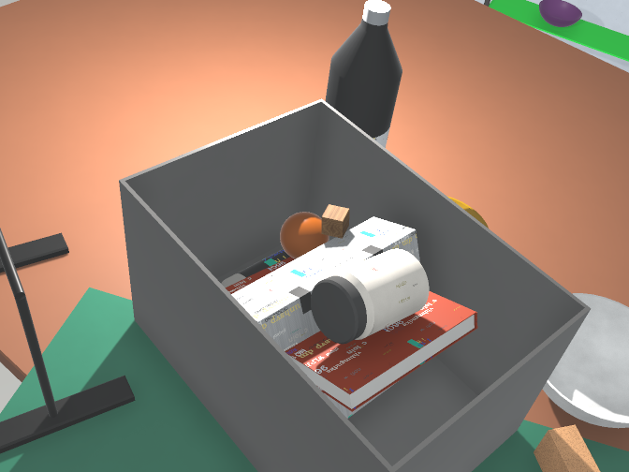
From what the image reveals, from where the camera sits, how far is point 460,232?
73.7 centimetres

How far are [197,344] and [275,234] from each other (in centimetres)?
25.3

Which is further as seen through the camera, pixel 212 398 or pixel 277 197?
pixel 277 197

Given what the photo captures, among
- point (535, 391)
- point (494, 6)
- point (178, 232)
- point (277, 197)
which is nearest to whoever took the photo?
point (535, 391)

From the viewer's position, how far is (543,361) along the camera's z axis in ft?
2.139

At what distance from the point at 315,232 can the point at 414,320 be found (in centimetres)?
16.9

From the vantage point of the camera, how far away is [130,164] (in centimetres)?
104.8

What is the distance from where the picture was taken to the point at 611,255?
102.5 centimetres

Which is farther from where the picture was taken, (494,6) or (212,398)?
(494,6)

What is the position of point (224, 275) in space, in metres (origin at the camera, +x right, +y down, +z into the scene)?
(-0.114, 0.050, 0.915)

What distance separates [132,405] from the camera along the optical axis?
2.554 ft

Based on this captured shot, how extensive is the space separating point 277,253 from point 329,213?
0.136 metres

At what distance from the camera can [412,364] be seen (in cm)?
65.8

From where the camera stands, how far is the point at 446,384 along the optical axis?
0.836m

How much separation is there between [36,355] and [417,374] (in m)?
0.418

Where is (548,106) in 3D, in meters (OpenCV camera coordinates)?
(0.421, -0.233, 1.280)

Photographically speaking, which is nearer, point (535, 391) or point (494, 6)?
point (535, 391)

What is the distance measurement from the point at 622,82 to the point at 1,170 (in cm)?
110.6

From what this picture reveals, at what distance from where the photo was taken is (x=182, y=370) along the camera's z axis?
2.609ft

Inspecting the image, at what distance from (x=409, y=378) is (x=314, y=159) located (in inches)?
11.33

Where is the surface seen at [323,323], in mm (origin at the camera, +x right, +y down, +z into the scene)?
(8, 80, 655)

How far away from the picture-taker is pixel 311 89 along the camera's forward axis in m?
1.232

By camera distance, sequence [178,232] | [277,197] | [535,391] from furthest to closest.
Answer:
[277,197] > [178,232] > [535,391]
